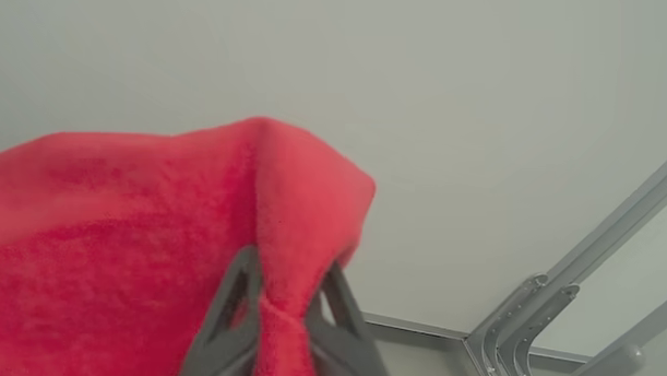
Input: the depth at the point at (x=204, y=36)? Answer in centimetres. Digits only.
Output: 42.6
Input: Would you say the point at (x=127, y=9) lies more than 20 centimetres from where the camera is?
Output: Yes.
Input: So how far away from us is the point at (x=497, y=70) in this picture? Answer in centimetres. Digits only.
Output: 50.8
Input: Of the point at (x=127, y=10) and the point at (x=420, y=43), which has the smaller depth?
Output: point at (x=127, y=10)
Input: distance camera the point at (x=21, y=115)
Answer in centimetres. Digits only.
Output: 43.1
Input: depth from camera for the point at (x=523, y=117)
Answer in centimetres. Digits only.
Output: 54.8
